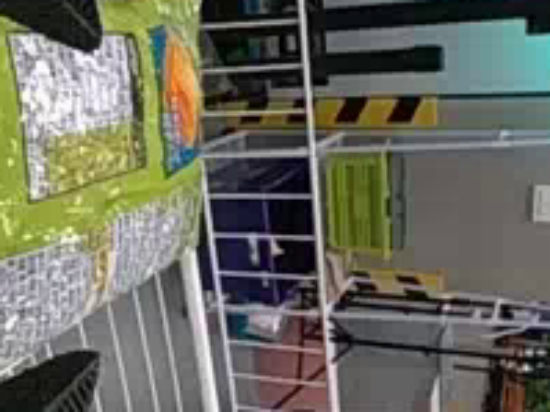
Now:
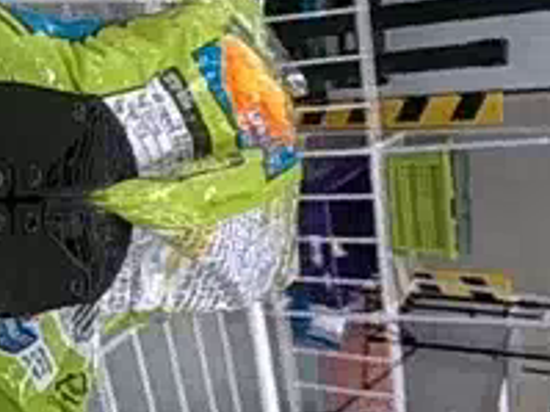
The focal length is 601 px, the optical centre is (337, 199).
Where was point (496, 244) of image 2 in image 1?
[430, 245]
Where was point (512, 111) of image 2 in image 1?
[446, 116]
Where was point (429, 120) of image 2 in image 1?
[367, 121]
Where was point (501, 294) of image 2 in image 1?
[434, 292]
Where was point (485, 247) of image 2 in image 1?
[418, 247]
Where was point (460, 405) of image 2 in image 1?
[394, 400]
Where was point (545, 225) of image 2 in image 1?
[476, 226]
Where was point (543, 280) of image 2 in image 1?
[473, 279]
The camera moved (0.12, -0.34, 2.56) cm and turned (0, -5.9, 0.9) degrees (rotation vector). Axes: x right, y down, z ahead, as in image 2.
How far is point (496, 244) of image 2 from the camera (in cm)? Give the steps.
In image 1: (430, 245)
Lens distortion: small
Without the rotation = (430, 245) rotated by (0, 5.9, -0.9) degrees = (495, 244)
Parallax in x = 495 - 496 = -1 px, too small to triangulate
Estimated depth ≈ 206.5 cm
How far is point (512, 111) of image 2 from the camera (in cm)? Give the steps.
In image 1: (446, 116)
Lens distortion: small
Without the rotation = (446, 116) rotated by (0, 5.9, -0.9) degrees = (510, 112)
Parallax in x = 510 - 512 = -2 px, too small to triangulate
Estimated depth ≈ 193.3 cm
